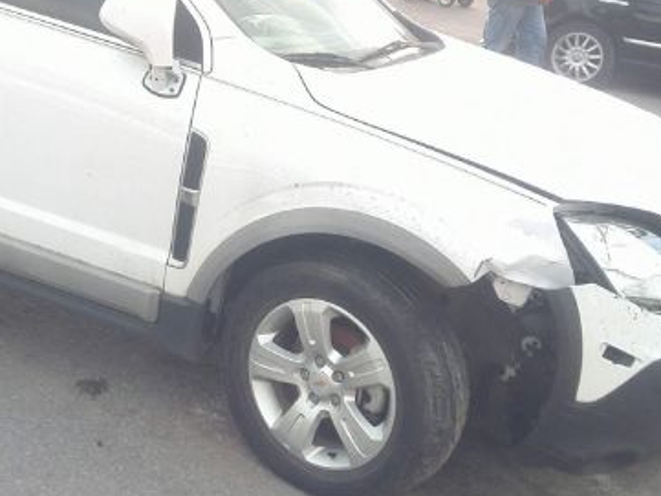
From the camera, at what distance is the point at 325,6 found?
386 centimetres

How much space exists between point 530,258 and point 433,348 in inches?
14.2

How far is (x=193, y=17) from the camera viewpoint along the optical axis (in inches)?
126

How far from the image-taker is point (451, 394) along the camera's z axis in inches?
119

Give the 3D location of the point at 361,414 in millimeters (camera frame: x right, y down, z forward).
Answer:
(82, 467, 3167)

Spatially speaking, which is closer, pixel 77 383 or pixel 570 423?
pixel 570 423

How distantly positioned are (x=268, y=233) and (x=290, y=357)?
14.9 inches

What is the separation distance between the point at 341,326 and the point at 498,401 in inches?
19.3

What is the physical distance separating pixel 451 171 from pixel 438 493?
103 centimetres

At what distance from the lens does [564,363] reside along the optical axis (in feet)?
9.81

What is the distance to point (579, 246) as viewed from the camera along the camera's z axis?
293cm

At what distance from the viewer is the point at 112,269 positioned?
334 cm

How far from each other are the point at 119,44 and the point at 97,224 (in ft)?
1.83

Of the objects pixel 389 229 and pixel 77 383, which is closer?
pixel 389 229

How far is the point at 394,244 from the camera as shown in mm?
2945

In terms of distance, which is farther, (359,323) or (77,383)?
(77,383)

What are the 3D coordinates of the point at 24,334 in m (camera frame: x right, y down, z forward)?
(-1.13, 0.32, 4.00)

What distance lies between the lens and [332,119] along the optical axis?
10.1 ft

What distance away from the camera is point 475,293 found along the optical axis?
119 inches

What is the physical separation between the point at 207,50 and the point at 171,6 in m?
0.19

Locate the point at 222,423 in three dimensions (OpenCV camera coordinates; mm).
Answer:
(-354, 567, 3585)
